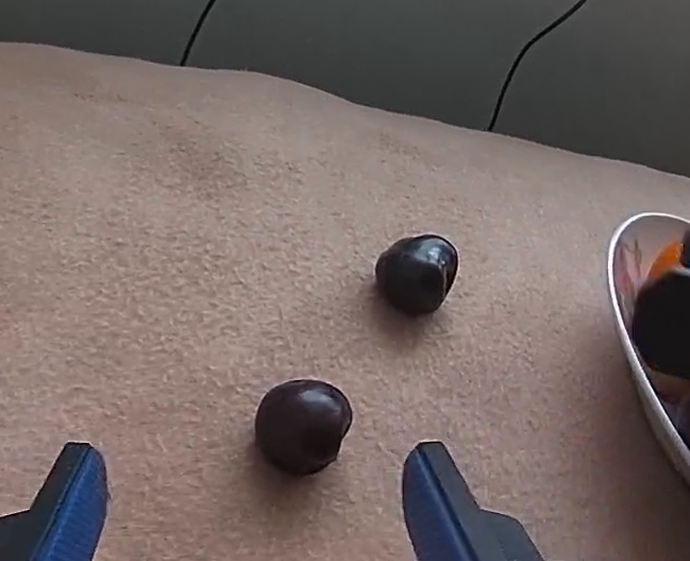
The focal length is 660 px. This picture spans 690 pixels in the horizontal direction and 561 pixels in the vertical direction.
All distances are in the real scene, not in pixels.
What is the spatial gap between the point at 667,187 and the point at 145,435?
369 millimetres

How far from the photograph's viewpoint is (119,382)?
16.3 cm

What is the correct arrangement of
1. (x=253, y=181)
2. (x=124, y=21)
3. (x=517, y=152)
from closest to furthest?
(x=253, y=181) → (x=517, y=152) → (x=124, y=21)

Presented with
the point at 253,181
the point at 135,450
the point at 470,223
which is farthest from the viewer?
the point at 470,223

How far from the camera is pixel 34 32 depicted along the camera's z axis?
0.372 m

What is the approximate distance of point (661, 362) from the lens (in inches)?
4.21

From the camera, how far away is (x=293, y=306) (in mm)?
204

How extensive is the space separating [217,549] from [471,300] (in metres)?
0.133

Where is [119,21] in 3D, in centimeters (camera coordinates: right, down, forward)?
(-14.2, -16.9, 38.3)

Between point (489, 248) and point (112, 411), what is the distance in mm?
168

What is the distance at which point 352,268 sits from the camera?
227mm

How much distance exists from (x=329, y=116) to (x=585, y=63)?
307 mm

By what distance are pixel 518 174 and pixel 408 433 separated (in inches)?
7.14

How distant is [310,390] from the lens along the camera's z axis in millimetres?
162

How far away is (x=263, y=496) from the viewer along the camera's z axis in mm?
157

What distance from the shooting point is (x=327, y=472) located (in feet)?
0.553

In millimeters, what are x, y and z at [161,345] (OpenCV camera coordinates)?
(-51, 18, 176)

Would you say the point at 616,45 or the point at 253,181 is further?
the point at 616,45

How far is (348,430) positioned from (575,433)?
0.086 m

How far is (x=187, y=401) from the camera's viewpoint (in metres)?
0.167

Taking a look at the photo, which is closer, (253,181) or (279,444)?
(279,444)

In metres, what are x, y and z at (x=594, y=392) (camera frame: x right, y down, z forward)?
(0.094, 0.041, 0.230)

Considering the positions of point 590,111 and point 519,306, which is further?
point 590,111
